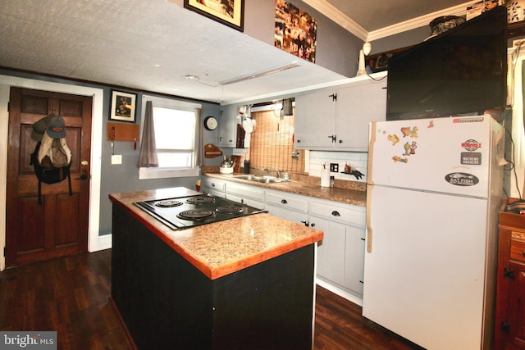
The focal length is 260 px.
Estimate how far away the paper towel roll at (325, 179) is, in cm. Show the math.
Edges: (325, 169), (325, 187)
Actual size ≈ 21.8 cm
Size in pixels = 187 − 169 = 18 px
Depth = focal length × actual size ÷ size in pixels = 260 × 21.8 ÷ 18 = 314.9 cm
